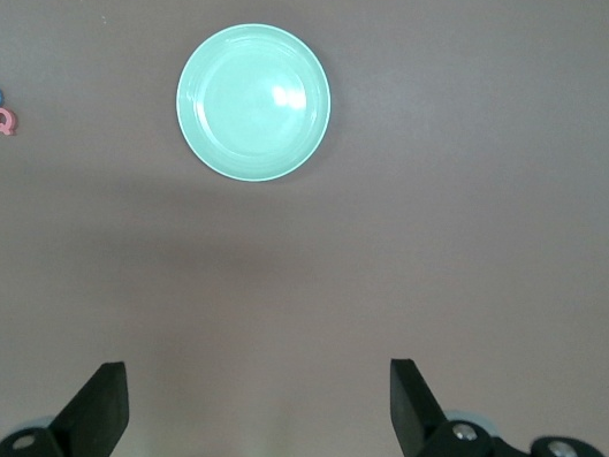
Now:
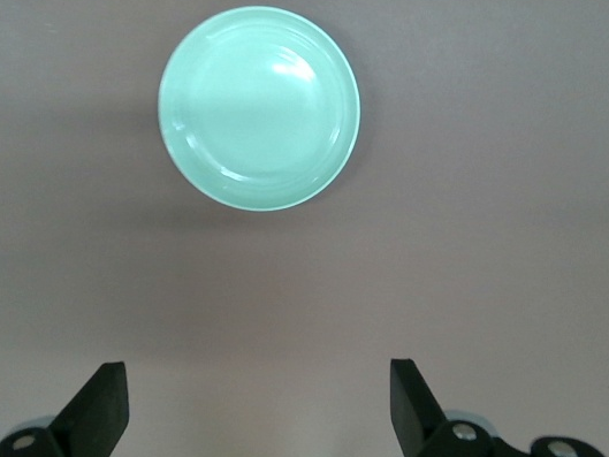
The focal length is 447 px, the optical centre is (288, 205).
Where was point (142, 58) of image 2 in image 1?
[170, 51]
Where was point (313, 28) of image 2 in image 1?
[303, 46]
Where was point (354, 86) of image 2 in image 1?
[328, 92]
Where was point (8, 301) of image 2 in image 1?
[21, 235]
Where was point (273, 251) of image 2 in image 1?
[249, 219]
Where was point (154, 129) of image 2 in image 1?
[171, 107]
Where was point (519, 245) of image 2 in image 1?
[446, 238]
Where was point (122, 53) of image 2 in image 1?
[156, 46]
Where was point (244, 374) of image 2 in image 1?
[210, 326]
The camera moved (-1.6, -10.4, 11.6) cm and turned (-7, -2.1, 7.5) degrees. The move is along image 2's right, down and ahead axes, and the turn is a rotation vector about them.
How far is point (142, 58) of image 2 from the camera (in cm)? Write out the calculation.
Same point in image 1: (170, 51)
Lens distortion: small
With the camera's turn undone = (170, 51) rotated by (7, 2.1, -7.5) degrees = (159, 6)
Parallax in y = 6 − 58 = -52 px
Pixels from centre = 6 − 205 = -199 px
Depth = (focal length × move down − pixels from centre × move ahead) ÷ parallax = (447 × (-10.4) − (-199) × 11.6) ÷ (-52) = (-4648.8 − (-2308.4)) ÷ (-52) = -2340.4 ÷ (-52) = 45.0 cm
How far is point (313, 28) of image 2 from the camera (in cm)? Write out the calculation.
Same point in image 1: (303, 46)
Lens distortion: small
With the camera's turn undone = (303, 46) rotated by (7, 2.1, -7.5) degrees = (295, -20)
Parallax in y = -20 − 28 = -48 px
Pixels from centre = -20 − 205 = -225 px
Depth = (focal length × move down − pixels from centre × move ahead) ÷ parallax = (447 × (-10.4) − (-225) × 11.6) ÷ (-48) = (-4648.8 − (-2610)) ÷ (-48) = -2038.8 ÷ (-48) = 42.5 cm
